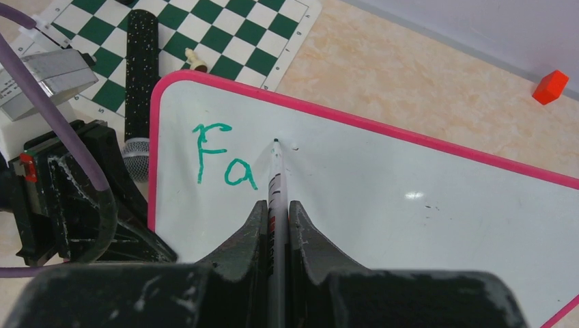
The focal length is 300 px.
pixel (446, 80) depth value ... 47 cm
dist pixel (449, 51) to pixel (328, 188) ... 42 cm
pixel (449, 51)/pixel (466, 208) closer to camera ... pixel (466, 208)
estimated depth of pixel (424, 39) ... 49 cm
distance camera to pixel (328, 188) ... 20 cm
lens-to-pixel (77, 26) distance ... 41 cm
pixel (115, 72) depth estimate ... 40 cm
